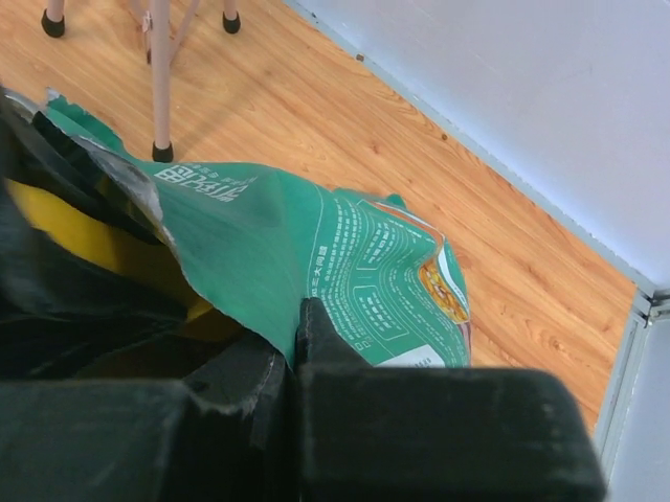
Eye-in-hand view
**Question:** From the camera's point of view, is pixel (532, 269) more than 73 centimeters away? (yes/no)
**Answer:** no

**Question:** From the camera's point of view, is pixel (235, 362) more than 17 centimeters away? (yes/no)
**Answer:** no

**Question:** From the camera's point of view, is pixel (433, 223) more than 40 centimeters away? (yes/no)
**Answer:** yes

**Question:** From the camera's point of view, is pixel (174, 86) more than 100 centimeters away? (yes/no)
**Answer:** no

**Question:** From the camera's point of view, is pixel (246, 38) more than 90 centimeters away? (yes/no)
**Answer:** no

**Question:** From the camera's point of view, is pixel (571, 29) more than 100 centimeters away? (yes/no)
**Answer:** no

